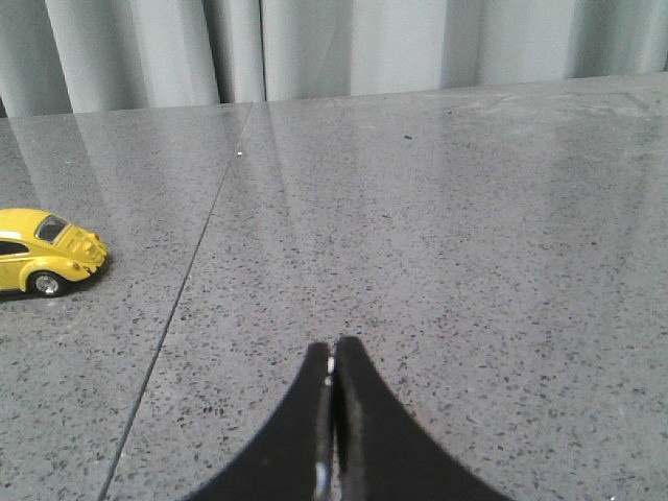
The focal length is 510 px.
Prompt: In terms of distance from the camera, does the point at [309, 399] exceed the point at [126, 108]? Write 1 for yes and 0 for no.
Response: 0

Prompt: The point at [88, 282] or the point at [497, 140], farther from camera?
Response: point at [497, 140]

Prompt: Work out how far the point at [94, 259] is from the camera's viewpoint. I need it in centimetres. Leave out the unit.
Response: 29.6

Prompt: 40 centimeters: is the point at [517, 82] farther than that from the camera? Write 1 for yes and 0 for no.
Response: 1

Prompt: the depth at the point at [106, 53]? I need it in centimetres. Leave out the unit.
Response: 65.3

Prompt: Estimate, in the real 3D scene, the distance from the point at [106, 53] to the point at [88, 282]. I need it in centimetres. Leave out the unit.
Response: 46.2

